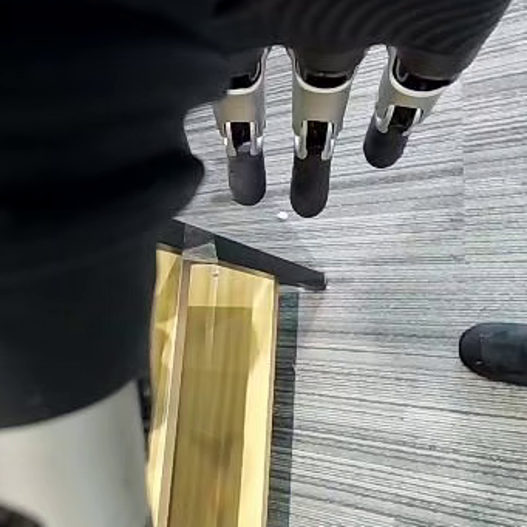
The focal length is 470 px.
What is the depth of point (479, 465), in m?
0.508
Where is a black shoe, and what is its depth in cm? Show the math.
Location: (524, 354)
Opposite edges: (511, 382), (520, 325)
Size in pixels = √((520 - 511)² + (382 - 325)²) = 58 px
Physical size ≈ 6.0 cm
Distance = focal length · physical size / size in pixels = 470 · 6.0 / 58 = 48.6 cm
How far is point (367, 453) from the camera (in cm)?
56.8
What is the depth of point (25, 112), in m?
0.041
